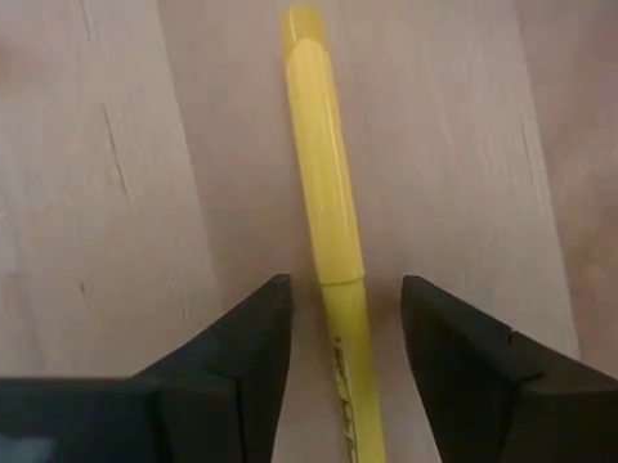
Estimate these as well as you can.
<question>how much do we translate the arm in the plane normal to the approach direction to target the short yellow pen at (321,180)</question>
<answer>left: 0.3 in; up: 1.3 in</answer>
